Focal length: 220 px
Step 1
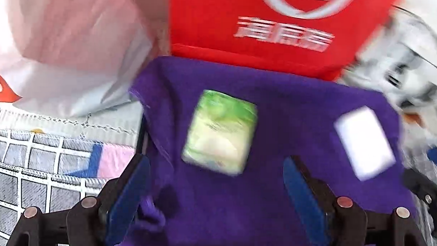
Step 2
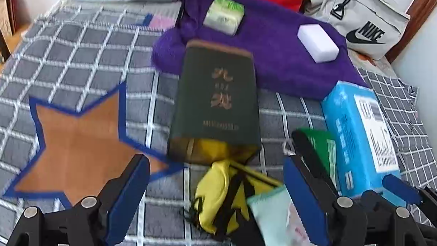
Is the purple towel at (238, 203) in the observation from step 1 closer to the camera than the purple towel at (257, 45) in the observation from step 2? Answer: Yes
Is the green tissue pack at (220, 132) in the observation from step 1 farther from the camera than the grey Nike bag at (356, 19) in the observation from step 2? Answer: No
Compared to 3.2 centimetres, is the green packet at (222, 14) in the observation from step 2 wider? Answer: Yes
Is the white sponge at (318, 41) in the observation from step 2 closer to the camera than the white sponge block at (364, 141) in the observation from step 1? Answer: No
